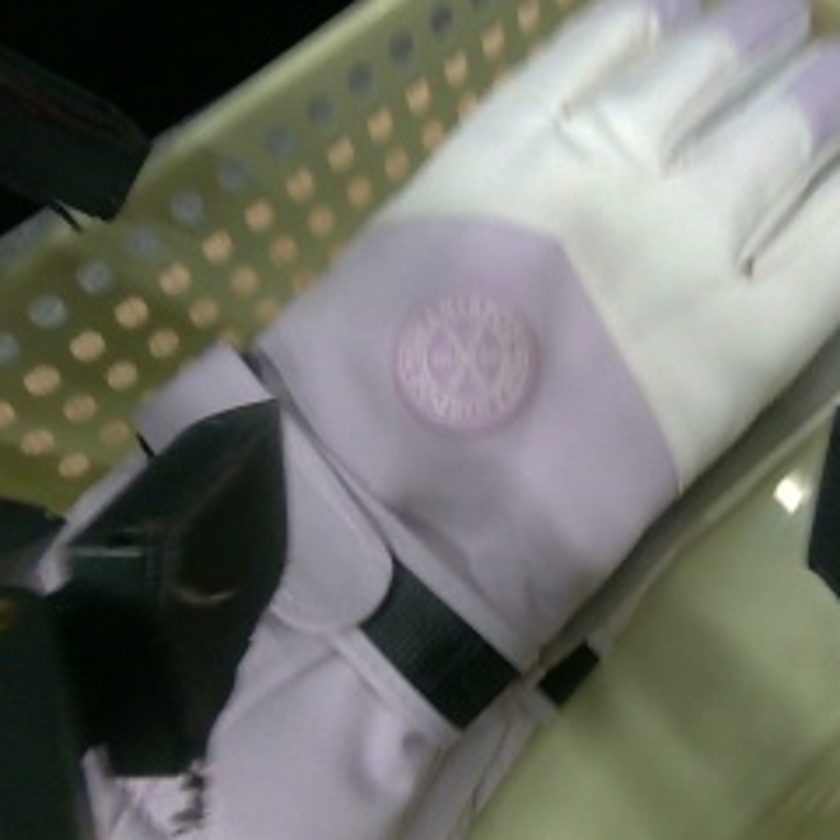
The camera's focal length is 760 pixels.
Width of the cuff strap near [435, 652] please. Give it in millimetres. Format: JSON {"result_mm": 15}
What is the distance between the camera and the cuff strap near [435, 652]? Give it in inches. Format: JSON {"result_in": 5.6}
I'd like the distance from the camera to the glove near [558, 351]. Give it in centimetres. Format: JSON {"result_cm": 16.2}
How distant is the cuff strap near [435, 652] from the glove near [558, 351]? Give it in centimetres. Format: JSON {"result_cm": 6.6}
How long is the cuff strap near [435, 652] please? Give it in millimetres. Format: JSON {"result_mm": 28}
